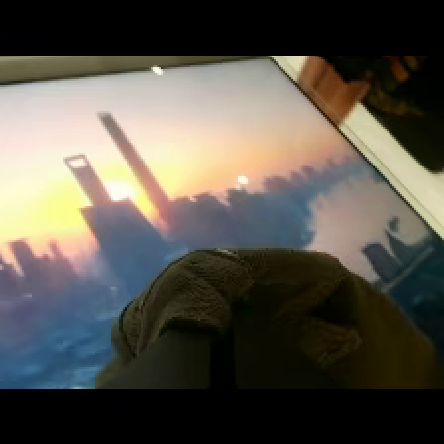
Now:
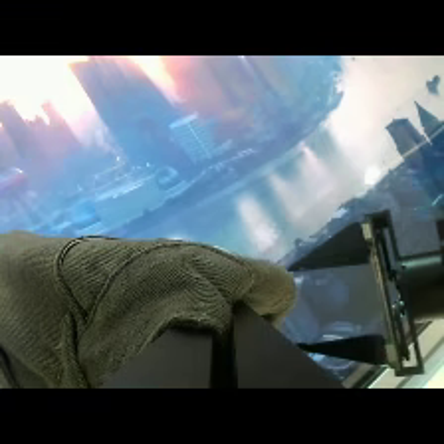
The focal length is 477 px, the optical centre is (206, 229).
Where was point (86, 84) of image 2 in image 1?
[89, 225]
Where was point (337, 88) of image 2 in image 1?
[309, 228]
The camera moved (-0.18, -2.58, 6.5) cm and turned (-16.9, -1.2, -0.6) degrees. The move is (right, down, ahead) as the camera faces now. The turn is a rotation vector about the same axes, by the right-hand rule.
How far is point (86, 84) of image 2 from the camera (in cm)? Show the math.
Same point in image 1: (89, 225)
Lens distortion: small
Corrected for the turn = (89, 225) rotated by (16.9, 1.2, 0.6) degrees = (95, 79)
Disparity in x = 95 - 86 = 9 px, too small to triangulate
Depth: about 63.3 cm
